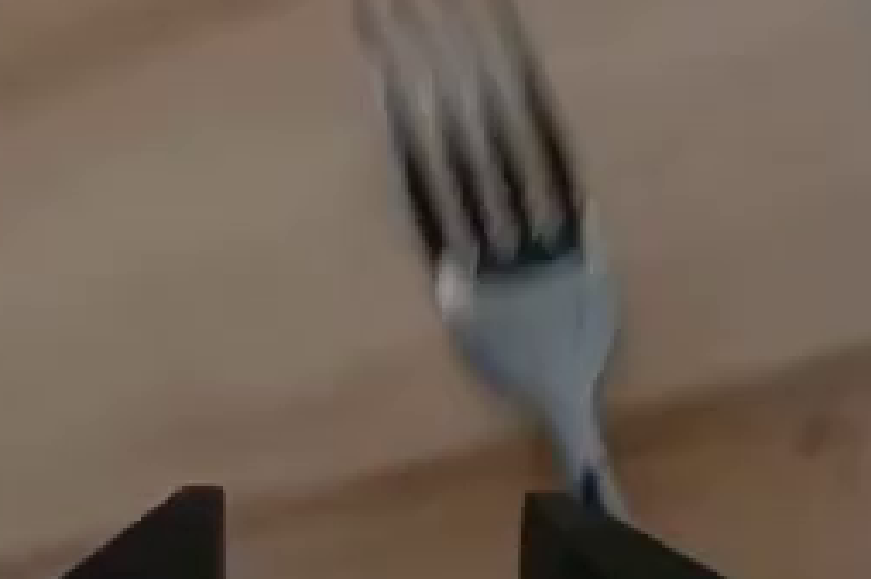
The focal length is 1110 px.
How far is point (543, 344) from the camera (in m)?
0.143
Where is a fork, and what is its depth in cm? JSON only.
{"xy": [464, 97], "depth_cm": 14.5}
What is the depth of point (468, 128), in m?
0.145
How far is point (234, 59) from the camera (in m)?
0.152
